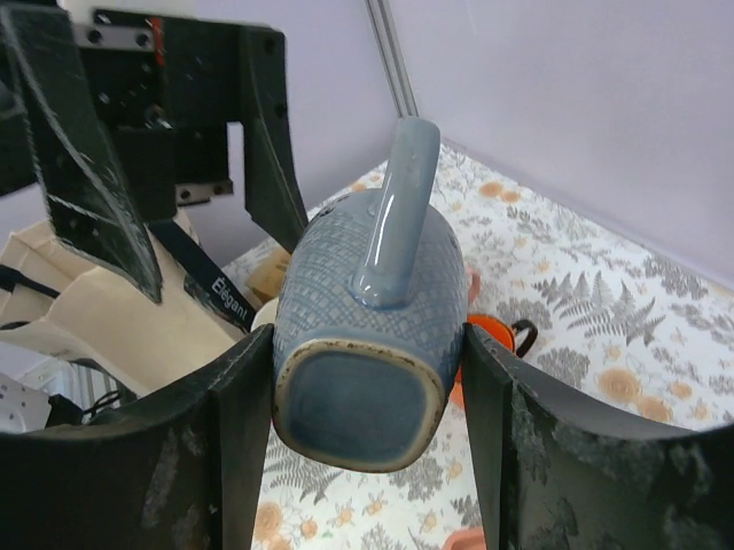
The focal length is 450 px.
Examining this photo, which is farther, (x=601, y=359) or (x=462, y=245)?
(x=462, y=245)

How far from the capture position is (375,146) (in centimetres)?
94.7

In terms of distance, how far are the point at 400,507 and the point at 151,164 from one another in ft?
1.37

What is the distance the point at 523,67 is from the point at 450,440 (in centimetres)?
48.9

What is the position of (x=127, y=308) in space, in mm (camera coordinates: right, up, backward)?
(-285, -34, -521)

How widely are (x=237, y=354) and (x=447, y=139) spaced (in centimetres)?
84.0

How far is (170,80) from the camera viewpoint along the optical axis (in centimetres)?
21.7

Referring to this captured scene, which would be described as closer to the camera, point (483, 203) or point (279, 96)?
point (279, 96)

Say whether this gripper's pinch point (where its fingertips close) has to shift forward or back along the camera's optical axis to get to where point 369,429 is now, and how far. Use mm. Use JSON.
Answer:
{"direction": "back", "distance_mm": 31}

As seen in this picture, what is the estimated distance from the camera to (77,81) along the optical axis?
179 millimetres

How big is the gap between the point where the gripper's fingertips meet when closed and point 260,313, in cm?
44.3

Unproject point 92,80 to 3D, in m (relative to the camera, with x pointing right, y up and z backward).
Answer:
(-0.127, 0.091, -0.203)

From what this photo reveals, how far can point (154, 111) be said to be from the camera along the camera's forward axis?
0.23 meters

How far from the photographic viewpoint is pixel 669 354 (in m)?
0.49

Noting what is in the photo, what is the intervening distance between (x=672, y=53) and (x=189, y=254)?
582 millimetres

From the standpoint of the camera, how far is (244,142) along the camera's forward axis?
0.24 metres

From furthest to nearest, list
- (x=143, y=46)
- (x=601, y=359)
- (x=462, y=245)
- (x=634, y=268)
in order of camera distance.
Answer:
(x=462, y=245)
(x=634, y=268)
(x=601, y=359)
(x=143, y=46)

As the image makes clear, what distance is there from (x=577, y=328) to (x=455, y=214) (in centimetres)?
28.3

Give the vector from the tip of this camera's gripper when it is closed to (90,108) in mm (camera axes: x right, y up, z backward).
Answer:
(-113, 89, -32)

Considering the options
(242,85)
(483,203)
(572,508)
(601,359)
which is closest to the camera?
(572,508)

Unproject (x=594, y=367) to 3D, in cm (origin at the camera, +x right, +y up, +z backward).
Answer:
(25.6, -10.0, -51.2)

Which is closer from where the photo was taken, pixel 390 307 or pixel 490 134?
pixel 390 307

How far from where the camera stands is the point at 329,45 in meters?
0.78

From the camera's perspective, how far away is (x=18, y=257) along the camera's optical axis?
24.82 inches

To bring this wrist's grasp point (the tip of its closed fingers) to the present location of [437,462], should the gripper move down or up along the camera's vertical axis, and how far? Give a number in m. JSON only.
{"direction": "down", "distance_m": 0.184}

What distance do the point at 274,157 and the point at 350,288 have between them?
133 millimetres

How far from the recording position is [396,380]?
11.2cm
